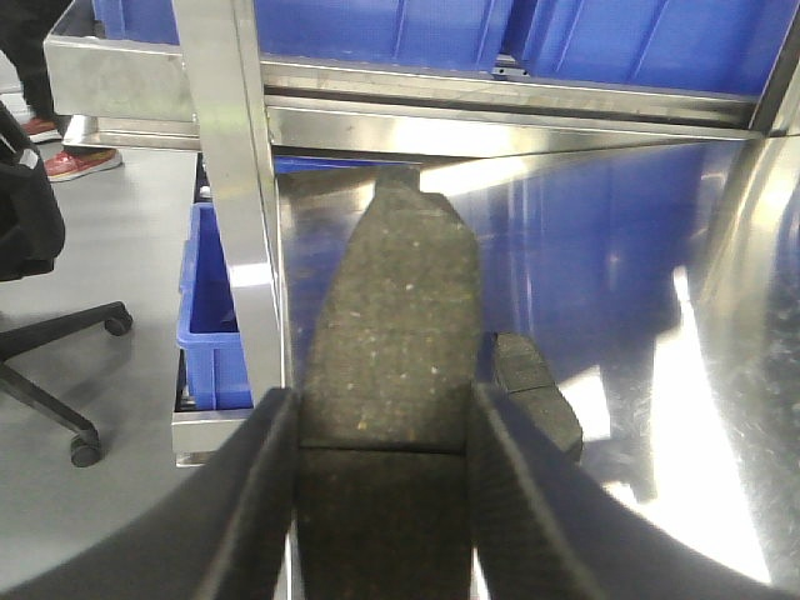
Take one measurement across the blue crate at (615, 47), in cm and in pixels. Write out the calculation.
True size ≈ 29.9 cm
Edges: (508, 47), (779, 47)
Apparent size = 779 - 508 = 271 px
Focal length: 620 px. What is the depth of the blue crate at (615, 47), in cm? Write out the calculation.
Distance from the camera = focal length · true size / apparent size = 620 · 29.9 / 271 = 68.4 cm
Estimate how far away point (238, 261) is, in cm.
66.8
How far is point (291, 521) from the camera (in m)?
0.107
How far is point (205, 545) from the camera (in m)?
0.067
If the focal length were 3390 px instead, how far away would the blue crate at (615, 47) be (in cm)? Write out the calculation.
Distance from the camera = focal length · true size / apparent size = 3390 · 29.9 / 271 = 374.0 cm
